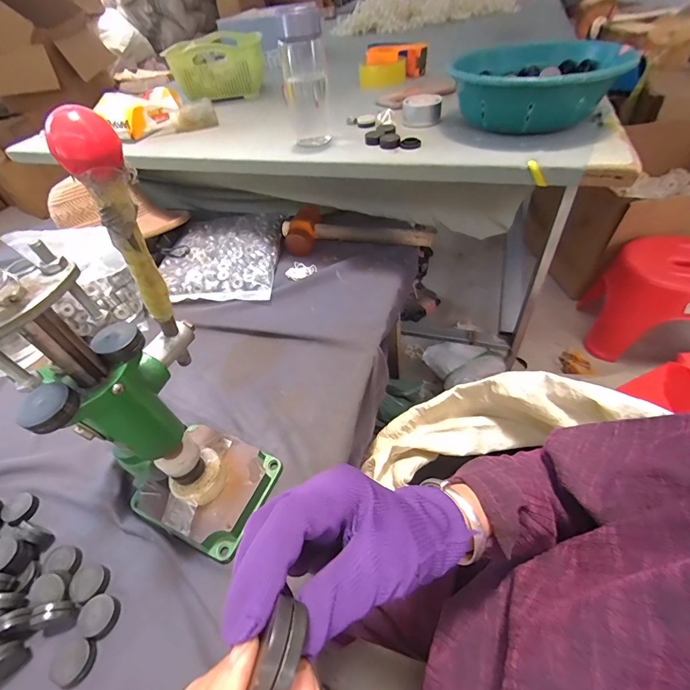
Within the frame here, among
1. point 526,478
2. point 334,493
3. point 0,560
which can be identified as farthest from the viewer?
point 0,560

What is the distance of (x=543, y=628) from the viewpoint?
0.225 m

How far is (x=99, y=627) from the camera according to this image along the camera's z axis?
334 mm

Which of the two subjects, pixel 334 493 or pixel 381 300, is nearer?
pixel 334 493

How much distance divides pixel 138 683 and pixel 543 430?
2.213ft

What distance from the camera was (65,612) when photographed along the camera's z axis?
0.340 m

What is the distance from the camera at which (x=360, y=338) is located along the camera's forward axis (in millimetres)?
556

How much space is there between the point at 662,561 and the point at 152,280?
398 millimetres

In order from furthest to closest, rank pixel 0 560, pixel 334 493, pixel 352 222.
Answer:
pixel 352 222 → pixel 0 560 → pixel 334 493

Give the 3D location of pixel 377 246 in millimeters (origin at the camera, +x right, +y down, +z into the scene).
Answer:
(64, -196, 704)

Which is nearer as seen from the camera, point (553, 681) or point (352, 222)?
point (553, 681)

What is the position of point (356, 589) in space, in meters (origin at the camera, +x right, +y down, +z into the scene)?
(0.005, 0.113, 0.164)

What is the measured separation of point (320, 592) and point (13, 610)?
0.389m

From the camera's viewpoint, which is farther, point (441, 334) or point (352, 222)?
point (441, 334)

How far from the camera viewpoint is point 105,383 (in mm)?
253

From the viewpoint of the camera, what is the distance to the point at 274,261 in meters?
0.692

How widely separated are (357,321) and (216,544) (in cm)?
35.9

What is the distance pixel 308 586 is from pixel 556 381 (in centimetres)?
56.0

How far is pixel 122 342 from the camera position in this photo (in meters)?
0.262

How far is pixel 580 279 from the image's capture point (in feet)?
4.428

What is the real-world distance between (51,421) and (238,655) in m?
0.191

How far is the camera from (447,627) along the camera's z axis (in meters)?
0.344

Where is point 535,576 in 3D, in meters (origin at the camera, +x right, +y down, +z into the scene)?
(0.149, 0.181, 0.277)
